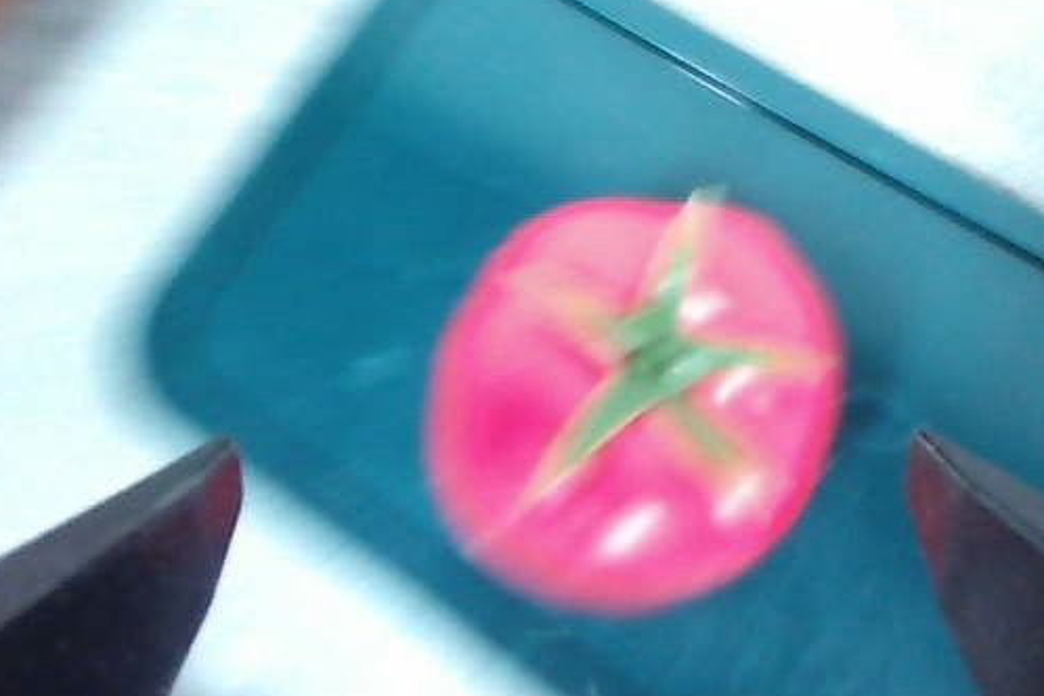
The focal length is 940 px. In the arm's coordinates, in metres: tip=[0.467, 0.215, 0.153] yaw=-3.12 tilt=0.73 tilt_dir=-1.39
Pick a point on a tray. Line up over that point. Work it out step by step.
Tray: at (307, 263)
Where the gripper would land: (614, 495)
Offset right in the image ≈ -0.087 m
Offset up in the image ≈ 0.065 m
Image right, in the arm's axes = (cos(yaw), sin(yaw)) = (cos(-3.12), sin(-3.12)) = (-1.000, -0.022)
Image up, in the arm's axes = (-sin(yaw), cos(yaw)) = (0.022, -1.000)
Move = offset right × image right + offset up × image up = -0.087 × (-1.000, -0.022) + 0.065 × (0.022, -1.000) = (0.088, -0.063) m
New position = tip + move = (0.467, 0.215) + (0.088, -0.063) = (0.555, 0.152) m
Length of the move = √(0.088² + (-0.063)²) = 0.108 m
Lined up already (within 0.02 m)? 0.108 ≥ 0.02, so no
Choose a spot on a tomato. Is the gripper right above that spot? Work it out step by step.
Tomato: at (634, 403)
Where the gripper would land: (614, 495)
Offset right in the image ≈ 0.004 m
Offset up in the image ≈ 0.015 m
Image right, in the arm's axes = (cos(yaw), sin(yaw)) = (cos(-3.12), sin(-3.12)) = (-1.000, -0.022)
Image up, in the arm's axes = (-sin(yaw), cos(yaw)) = (0.022, -1.000)
Move = offset right × image right + offset up × image up = 0.004 × (-1.000, -0.022) + 0.015 × (0.022, -1.000) = (-0.004, -0.015) m
New position = tip + move = (0.467, 0.215) + (-0.004, -0.015) = (0.463, 0.200) m
Length of the move = √((-0.004)² + (-0.015)²) = 0.016 m
Lined up (within 0.02 m)? 0.016 < 0.02, so yes
